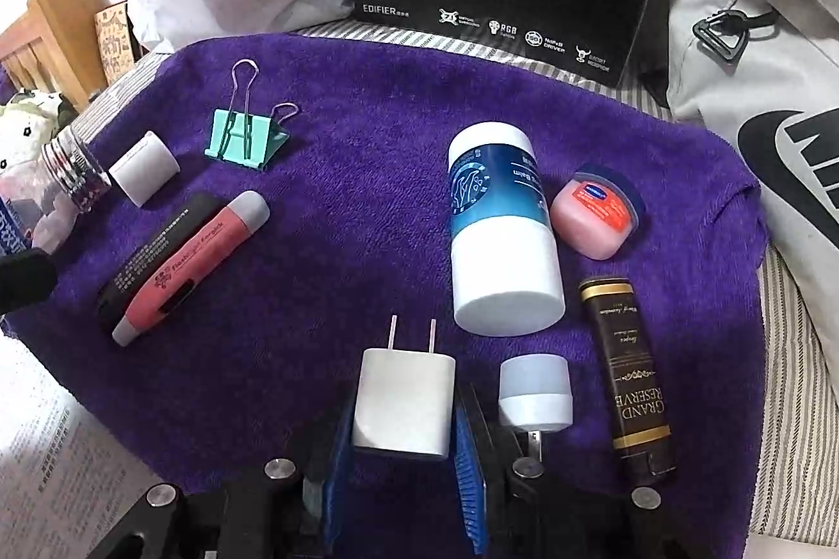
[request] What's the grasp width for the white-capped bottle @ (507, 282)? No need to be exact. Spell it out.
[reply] Three centimetres.
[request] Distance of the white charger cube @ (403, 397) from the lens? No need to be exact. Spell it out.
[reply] Ten centimetres.
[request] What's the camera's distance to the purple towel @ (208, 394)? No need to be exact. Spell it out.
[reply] Thirteen centimetres.
